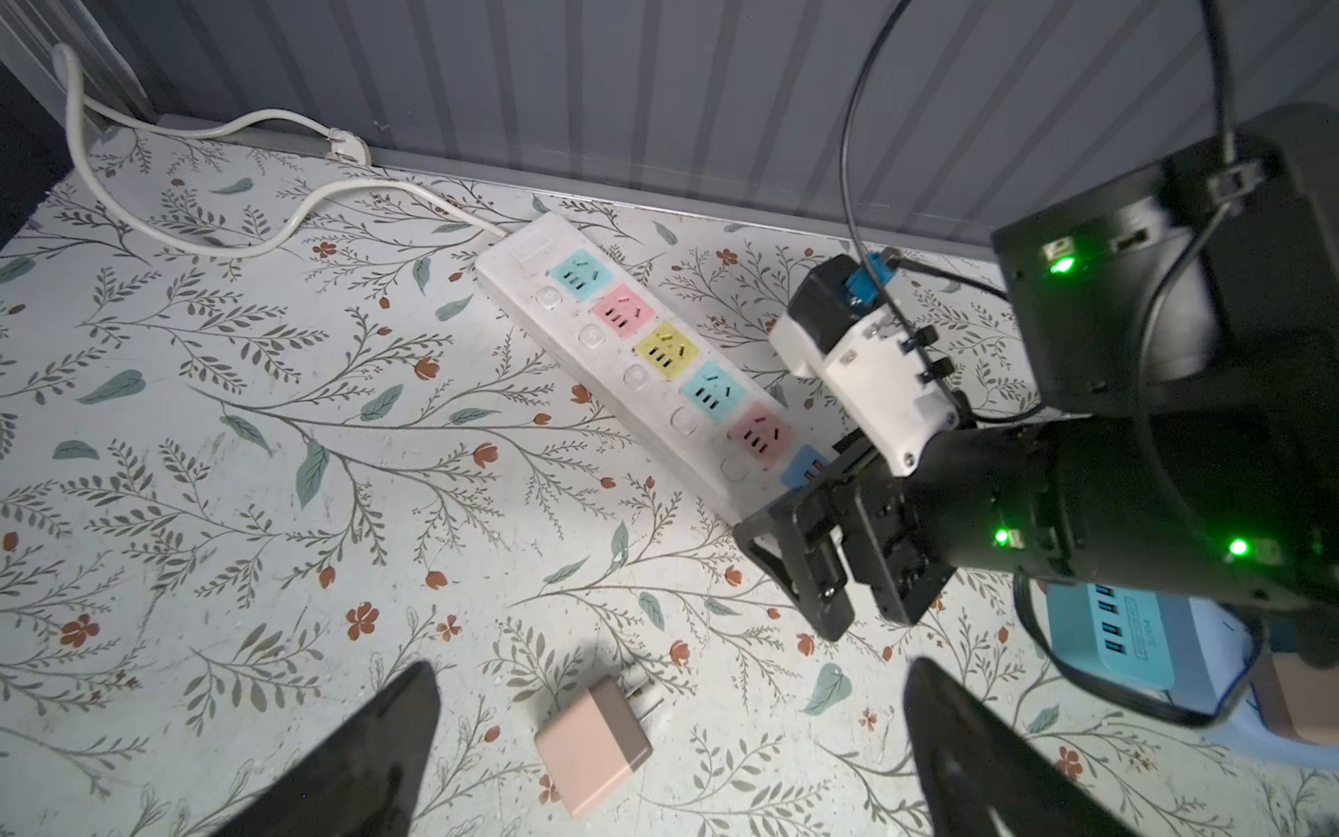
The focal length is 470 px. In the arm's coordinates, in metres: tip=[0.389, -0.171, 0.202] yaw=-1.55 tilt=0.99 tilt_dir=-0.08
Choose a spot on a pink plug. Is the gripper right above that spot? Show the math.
Pink plug: pixel (593, 747)
Going straight down, the gripper lands at: (616, 699)
Error right in the picture ≈ -0.010 m
Error up in the picture ≈ -0.018 m
Picture right, in the arm's axes = (cos(yaw), sin(yaw)) = (cos(-1.55), sin(-1.55)) = (0.021, -1.000)
Picture up, in the arm's axes = (-sin(yaw), cos(yaw)) = (1.000, 0.021)
Move = error right × picture right + error up × picture up = -0.010 × (0.021, -1.000) + (-0.018) × (1.000, 0.021) = (-0.018, 0.010) m
Target = tip + move = (0.389, -0.171) + (-0.018, 0.010) = (0.371, -0.161) m
Length of the move = √((-0.018)² + 0.010²) = 0.021 m
Lined up (within 0.02 m)? 0.021 ≥ 0.02, so no
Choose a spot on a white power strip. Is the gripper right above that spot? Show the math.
White power strip: pixel (637, 347)
Going straight down, the gripper lands at: (616, 699)
Error right in the picture ≈ 0.003 m
Error up in the picture ≈ 0.196 m
Picture right, in the arm's axes = (cos(yaw), sin(yaw)) = (cos(-1.55), sin(-1.55)) = (0.021, -1.000)
Picture up, in the arm's axes = (-sin(yaw), cos(yaw)) = (1.000, 0.021)
Move = error right × picture right + error up × picture up = 0.003 × (0.021, -1.000) + 0.196 × (1.000, 0.021) = (0.196, 0.001) m
Target = tip + move = (0.389, -0.171) + (0.196, 0.001) = (0.585, -0.170) m
Length of the move = √(0.196² + 0.001²) = 0.196 m
Lined up (within 0.02 m)? 0.196 ≥ 0.02, so no
